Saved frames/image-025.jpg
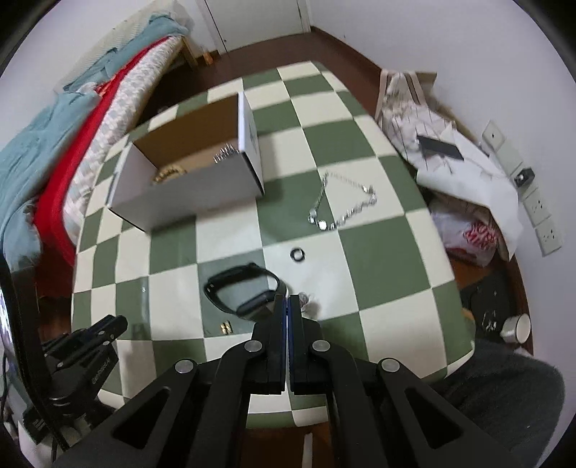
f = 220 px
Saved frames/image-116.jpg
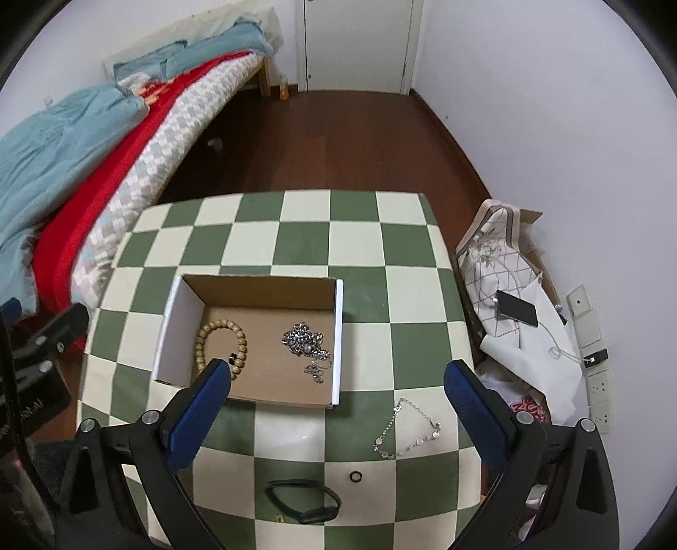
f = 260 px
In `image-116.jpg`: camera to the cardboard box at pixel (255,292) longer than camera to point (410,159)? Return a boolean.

false

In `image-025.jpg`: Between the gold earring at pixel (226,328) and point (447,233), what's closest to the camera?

gold earring at pixel (226,328)

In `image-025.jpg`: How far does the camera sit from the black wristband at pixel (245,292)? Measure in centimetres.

20.8

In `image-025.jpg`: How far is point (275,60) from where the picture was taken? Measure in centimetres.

121.0

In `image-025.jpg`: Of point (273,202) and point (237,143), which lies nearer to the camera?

point (273,202)

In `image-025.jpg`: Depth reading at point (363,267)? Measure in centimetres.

19.6

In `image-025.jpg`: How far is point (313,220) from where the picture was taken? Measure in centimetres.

22.0

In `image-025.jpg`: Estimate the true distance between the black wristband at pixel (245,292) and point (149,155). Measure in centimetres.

25.7

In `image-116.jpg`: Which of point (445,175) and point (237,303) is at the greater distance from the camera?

point (445,175)

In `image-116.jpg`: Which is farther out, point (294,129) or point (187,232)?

point (294,129)

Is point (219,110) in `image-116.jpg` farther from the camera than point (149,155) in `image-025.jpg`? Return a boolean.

true

